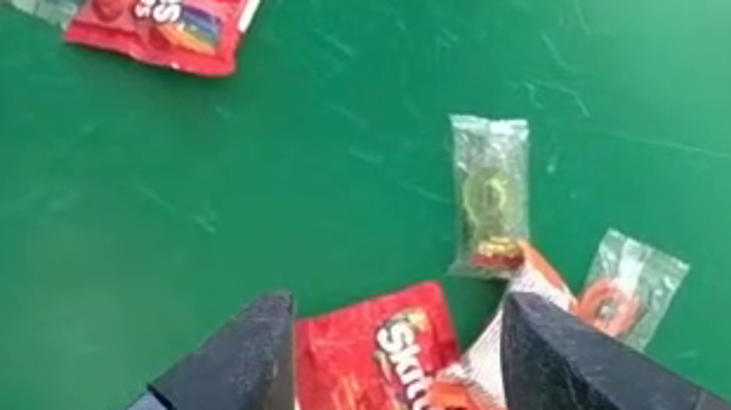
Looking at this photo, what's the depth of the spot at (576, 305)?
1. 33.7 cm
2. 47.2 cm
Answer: 1
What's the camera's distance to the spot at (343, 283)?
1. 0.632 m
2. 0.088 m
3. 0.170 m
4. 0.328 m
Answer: 4
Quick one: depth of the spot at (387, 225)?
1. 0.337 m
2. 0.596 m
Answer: 1
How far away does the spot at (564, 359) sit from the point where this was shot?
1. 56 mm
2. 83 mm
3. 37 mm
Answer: 2
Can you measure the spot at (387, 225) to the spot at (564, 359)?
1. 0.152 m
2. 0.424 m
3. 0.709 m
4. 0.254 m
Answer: 4
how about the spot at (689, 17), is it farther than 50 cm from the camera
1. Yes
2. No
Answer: 2
